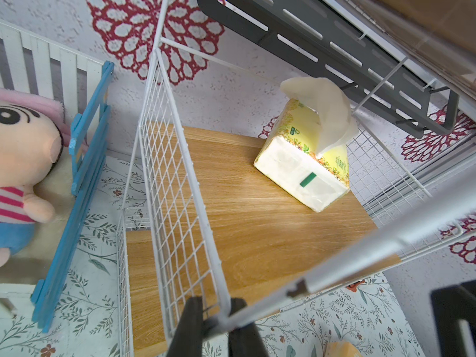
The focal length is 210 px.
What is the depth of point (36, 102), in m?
0.308
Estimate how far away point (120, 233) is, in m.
0.366
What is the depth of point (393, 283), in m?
0.697
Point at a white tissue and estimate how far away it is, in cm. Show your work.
Pixel: (316, 93)
Edges: (305, 77), (341, 144)
Apparent size = √((341 − 305)² + (144 − 77)²) = 76 px
Physical size ≈ 7.0 cm
Depth = focal length × physical size ÷ apparent size = 210 × 7.0 ÷ 76 = 19.3 cm
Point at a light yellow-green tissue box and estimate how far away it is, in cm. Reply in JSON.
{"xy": [314, 179], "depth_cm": 22.2}
